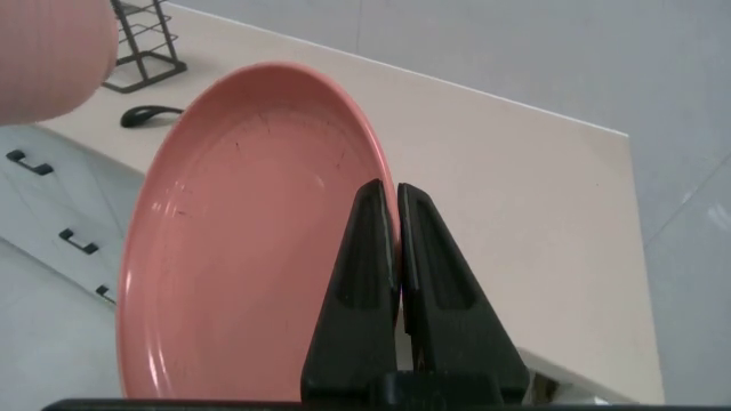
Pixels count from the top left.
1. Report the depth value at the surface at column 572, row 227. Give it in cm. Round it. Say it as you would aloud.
fifty-four centimetres
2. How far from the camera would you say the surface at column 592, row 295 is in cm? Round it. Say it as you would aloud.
forty-five centimetres
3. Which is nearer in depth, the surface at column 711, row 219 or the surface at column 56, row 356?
the surface at column 711, row 219
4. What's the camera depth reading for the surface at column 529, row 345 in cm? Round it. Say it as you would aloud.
thirty-nine centimetres
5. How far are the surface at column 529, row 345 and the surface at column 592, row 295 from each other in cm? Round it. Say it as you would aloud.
twelve centimetres
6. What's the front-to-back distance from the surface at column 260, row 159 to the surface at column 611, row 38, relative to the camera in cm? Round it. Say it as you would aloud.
forty-six centimetres
